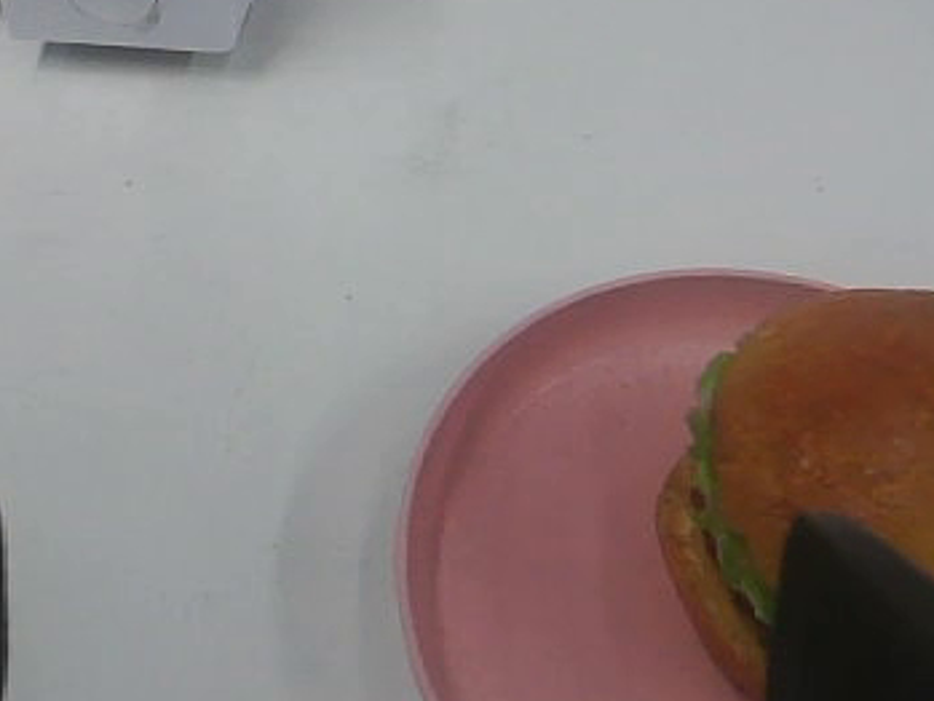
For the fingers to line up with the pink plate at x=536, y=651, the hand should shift 41 millimeters to the right.
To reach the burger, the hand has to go right.
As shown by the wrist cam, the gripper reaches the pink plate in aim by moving down.
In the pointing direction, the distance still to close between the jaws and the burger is 154 millimeters.
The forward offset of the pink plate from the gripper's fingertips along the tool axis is 198 millimeters.
